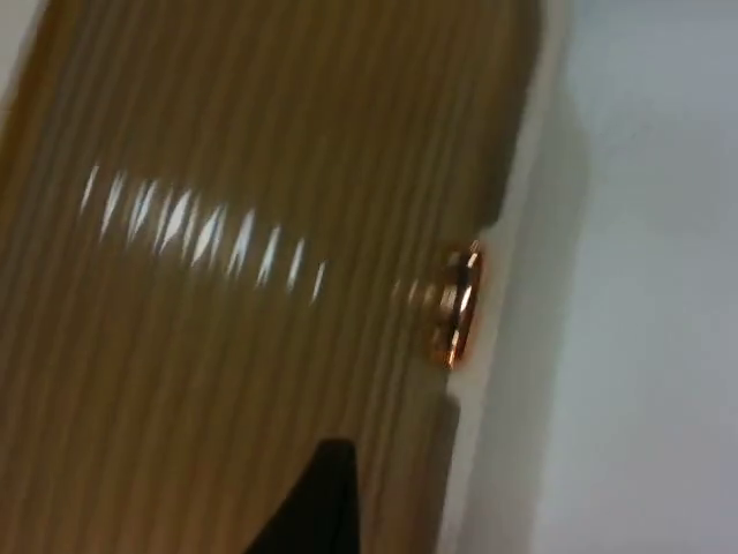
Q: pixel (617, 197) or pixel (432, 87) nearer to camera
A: pixel (432, 87)
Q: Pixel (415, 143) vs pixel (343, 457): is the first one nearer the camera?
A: Nope.
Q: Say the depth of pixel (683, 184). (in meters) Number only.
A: 0.366
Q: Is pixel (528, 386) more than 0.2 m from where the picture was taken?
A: Yep.
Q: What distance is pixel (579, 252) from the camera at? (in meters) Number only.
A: 0.385
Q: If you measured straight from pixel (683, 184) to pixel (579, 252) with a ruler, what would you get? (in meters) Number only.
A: 0.061
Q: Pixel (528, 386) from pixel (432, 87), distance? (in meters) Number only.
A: 0.177
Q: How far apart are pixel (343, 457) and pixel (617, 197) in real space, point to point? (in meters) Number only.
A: 0.314
